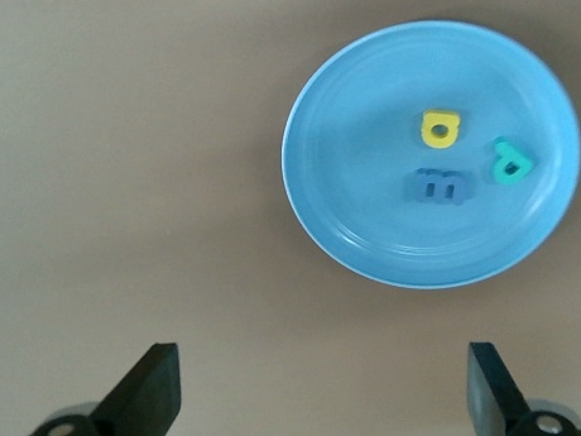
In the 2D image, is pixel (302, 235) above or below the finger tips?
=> Pixel (302, 235) appears above the finger tips in the 2D image.
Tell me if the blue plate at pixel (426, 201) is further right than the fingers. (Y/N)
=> Y
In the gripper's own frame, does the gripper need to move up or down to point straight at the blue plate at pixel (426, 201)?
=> The gripper should go up.
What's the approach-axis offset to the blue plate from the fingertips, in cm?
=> 20 cm or so.
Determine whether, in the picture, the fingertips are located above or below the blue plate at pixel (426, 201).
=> In the picture, the fingertips are below the blue plate at pixel (426, 201).
